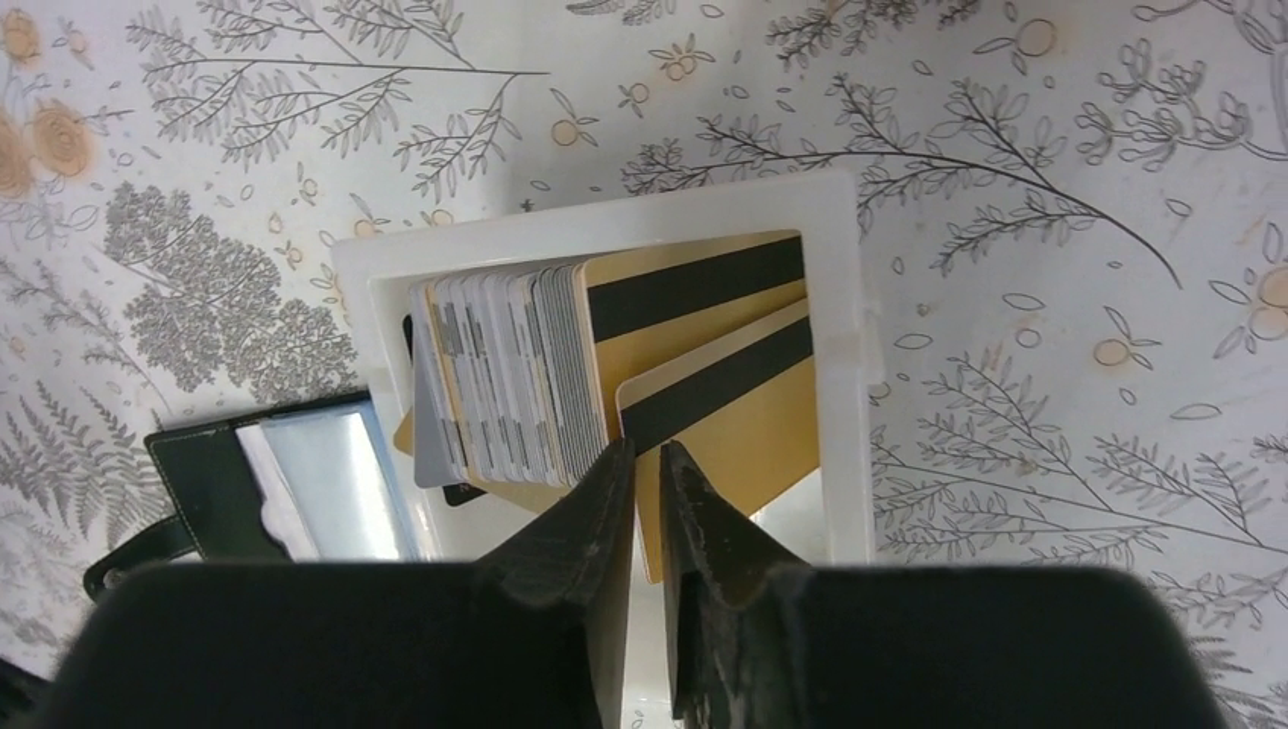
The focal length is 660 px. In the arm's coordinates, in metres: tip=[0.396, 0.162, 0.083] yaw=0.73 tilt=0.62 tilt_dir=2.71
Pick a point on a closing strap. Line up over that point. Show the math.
Closing strap: pixel (163, 542)
Spot straight below the gripper: (646, 452)
Error right in the picture ≈ -0.269 m
Error up in the picture ≈ -0.113 m
Picture right, in the arm's axes = (cos(yaw), sin(yaw)) = (cos(0.73), sin(0.73)) = (0.745, 0.667)
Picture up, in the arm's axes = (-sin(yaw), cos(yaw)) = (-0.667, 0.745)
Move = error right * picture right + error up * picture up = -0.269 * (0.745, 0.667) + (-0.113) * (-0.667, 0.745) = (-0.125, -0.264) m
Target = tip + move = (0.396, 0.162) + (-0.125, -0.264) = (0.271, -0.102) m
Length of the move = sqrt((-0.125)^2 + (-0.264)^2) = 0.292 m
Lined up already (within 0.02 m)? 0.292 >= 0.02, so no
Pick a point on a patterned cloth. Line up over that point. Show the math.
Patterned cloth: pixel (234, 132)
Spot straight below the gripper: (646, 452)
Error right in the picture ≈ -0.183 m
Error up in the picture ≈ 0.075 m
Picture right, in the arm's axes = (cos(yaw), sin(yaw)) = (cos(0.73), sin(0.73)) = (0.745, 0.667)
Picture up, in the arm's axes = (-sin(yaw), cos(yaw)) = (-0.667, 0.745)
Move = error right * picture right + error up * picture up = -0.183 * (0.745, 0.667) + 0.075 * (-0.667, 0.745) = (-0.186, -0.066) m
Target = tip + move = (0.396, 0.162) + (-0.186, -0.066) = (0.210, 0.096) m
Length of the move = sqrt((-0.186)^2 + (-0.066)^2) = 0.197 m
Lined up already (within 0.02 m)? 0.197 >= 0.02, so no
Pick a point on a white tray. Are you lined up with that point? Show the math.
White tray: pixel (789, 205)
Spot straight below the gripper: (646, 452)
Error right in the picture ≈ 0.028 m
Error up in the picture ≈ 0.054 m
Picture right, in the arm's axes = (cos(yaw), sin(yaw)) = (cos(0.73), sin(0.73)) = (0.745, 0.667)
Picture up, in the arm's axes = (-sin(yaw), cos(yaw)) = (-0.667, 0.745)
Move = error right * picture right + error up * picture up = 0.028 * (0.745, 0.667) + 0.054 * (-0.667, 0.745) = (-0.015, 0.059) m
Target = tip + move = (0.396, 0.162) + (-0.015, 0.059) = (0.381, 0.221) m
Length of the move = sqrt((-0.015)^2 + 0.059^2) = 0.061 m
Lined up (within 0.02 m)? 0.061 >= 0.02, so no
